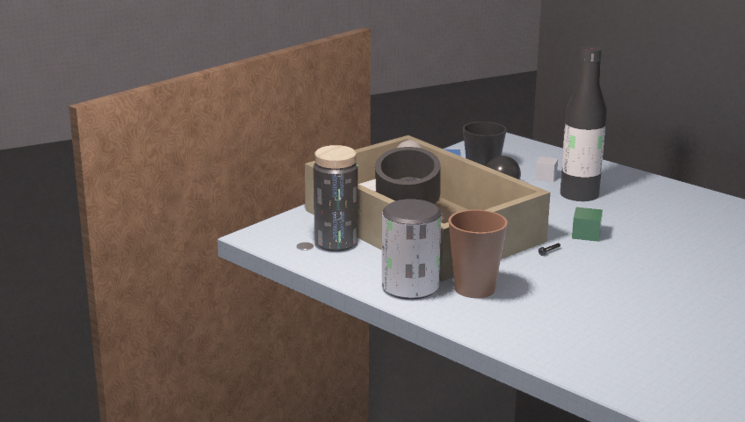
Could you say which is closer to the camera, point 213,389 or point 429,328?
point 429,328

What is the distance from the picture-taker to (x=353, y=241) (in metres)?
1.606

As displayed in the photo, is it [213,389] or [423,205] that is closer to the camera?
[423,205]

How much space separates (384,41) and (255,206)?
3.271 metres

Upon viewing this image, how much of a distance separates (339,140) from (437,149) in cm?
51.5

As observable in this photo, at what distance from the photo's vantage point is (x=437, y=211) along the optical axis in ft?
4.778

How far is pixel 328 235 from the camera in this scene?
159.1cm

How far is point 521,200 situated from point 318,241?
0.283 meters

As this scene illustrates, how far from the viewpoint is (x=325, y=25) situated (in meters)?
5.131

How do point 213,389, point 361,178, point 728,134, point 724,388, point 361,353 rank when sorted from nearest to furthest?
point 724,388
point 361,178
point 728,134
point 213,389
point 361,353

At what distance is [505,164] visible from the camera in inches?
69.89

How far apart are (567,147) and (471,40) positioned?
3824 millimetres

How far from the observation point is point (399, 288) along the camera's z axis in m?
1.469

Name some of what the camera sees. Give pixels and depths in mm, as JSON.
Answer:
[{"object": "jar", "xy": [336, 198], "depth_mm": 1567}]

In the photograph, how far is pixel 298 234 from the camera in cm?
165.7

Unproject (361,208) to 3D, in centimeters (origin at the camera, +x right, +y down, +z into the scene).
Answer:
(-1.5, -0.3, 162.2)

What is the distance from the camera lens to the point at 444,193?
177.0 centimetres

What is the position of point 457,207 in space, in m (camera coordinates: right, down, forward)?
(0.127, -0.006, 1.744)
